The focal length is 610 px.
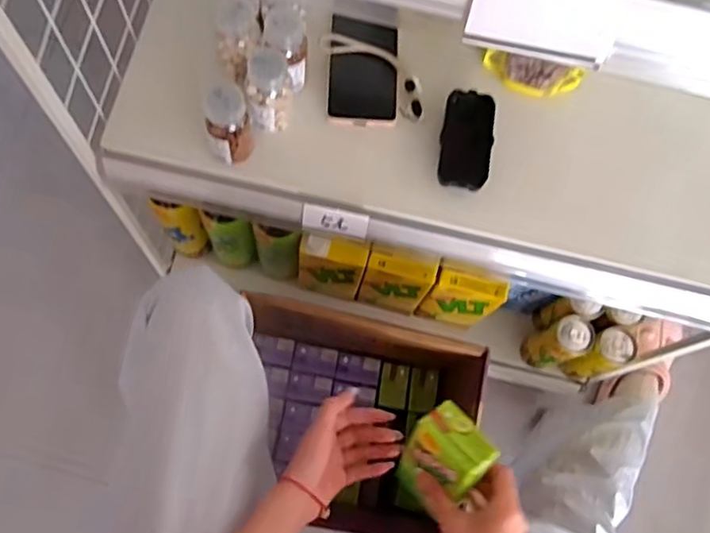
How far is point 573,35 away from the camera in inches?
12.95

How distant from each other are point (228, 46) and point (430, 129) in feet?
0.750

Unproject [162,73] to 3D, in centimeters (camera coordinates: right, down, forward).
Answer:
(-22.0, -21.8, 69.4)

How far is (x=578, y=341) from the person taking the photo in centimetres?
87.9

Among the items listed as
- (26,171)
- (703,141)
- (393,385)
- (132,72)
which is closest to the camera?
(132,72)

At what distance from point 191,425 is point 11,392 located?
0.805 metres

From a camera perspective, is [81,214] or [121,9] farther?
[81,214]

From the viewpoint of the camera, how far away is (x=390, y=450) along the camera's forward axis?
1.963 feet

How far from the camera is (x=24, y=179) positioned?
3.768 feet

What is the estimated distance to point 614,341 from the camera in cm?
87.7

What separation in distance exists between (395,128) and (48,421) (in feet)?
3.040

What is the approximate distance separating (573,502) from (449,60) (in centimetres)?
54.1

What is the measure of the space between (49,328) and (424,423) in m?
0.889

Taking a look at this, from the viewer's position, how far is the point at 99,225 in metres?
1.177

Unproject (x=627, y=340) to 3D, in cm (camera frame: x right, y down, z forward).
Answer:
(38.4, 10.6, 88.7)

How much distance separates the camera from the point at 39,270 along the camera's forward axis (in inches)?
44.61

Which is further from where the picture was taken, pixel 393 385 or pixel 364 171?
pixel 393 385

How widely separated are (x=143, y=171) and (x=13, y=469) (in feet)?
2.559

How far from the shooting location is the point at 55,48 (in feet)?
1.765

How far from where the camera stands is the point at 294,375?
0.871 meters

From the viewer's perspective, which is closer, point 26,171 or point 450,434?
point 450,434

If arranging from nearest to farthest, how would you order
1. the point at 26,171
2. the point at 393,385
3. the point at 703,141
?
1. the point at 703,141
2. the point at 393,385
3. the point at 26,171

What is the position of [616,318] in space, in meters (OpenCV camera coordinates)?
(0.377, 0.076, 0.908)
